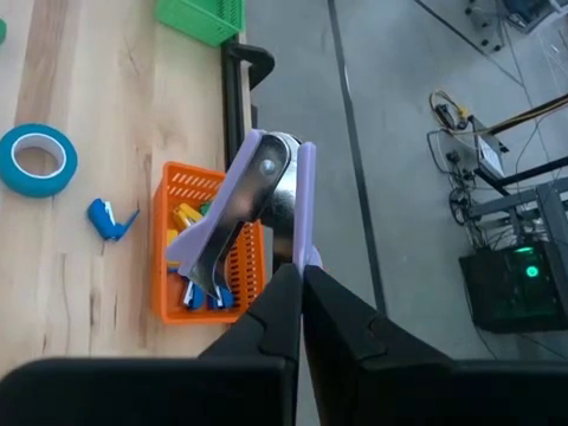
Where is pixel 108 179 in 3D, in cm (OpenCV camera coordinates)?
(-17.8, -3.4, 38.0)

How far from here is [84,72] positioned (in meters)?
0.396

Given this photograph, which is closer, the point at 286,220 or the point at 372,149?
the point at 286,220

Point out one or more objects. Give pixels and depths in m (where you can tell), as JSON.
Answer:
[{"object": "orange bin", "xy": [173, 302]}, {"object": "small blue remover", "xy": [110, 219], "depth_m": 0.355}, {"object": "lilac-and-silver stapler remover", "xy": [266, 194], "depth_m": 0.114}]

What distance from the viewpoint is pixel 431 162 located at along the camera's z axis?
9.069ft

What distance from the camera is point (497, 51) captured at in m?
4.534

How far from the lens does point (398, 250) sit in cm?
218.9

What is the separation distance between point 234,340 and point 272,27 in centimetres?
226.0

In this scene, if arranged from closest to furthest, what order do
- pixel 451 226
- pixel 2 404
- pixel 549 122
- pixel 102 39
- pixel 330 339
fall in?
1. pixel 2 404
2. pixel 330 339
3. pixel 102 39
4. pixel 451 226
5. pixel 549 122

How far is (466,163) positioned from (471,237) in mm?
630

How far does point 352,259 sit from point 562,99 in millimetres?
2206

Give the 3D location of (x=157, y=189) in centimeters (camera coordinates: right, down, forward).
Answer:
(-12.7, -2.3, 38.1)

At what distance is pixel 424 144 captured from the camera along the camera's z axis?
278.7 centimetres

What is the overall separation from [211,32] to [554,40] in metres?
6.598

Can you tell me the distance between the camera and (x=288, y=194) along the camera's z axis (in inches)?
4.54

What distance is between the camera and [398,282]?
6.890 feet

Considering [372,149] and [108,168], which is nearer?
[108,168]

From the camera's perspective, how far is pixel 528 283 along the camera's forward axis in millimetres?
2319
